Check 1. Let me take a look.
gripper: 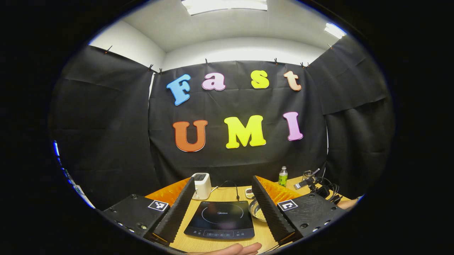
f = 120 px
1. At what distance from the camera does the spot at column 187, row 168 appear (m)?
I'd estimate 0.877m.
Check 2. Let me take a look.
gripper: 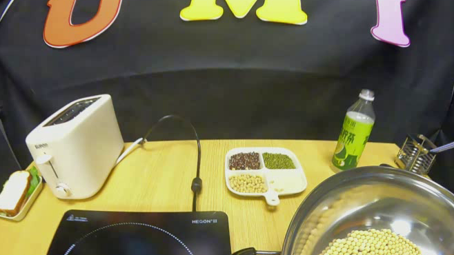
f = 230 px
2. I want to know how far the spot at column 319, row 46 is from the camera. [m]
Approximately 0.546m.
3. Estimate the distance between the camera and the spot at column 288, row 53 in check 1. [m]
About 1.072m from the camera.
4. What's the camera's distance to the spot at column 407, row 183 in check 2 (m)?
That's 0.188m.
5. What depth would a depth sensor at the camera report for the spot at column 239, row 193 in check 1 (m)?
Maybe 0.662m.
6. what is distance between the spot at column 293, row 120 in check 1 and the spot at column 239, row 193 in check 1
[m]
I get 0.813m.
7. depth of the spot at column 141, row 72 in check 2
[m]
Looks like 0.556m.
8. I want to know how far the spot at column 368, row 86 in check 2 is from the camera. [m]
Roughly 0.562m from the viewpoint.
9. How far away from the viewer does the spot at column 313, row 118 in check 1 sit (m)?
Somewhere near 0.847m.
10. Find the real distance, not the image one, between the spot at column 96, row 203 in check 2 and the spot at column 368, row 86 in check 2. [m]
approx 0.764m
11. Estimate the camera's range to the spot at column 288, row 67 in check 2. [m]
Somewhere near 0.582m.
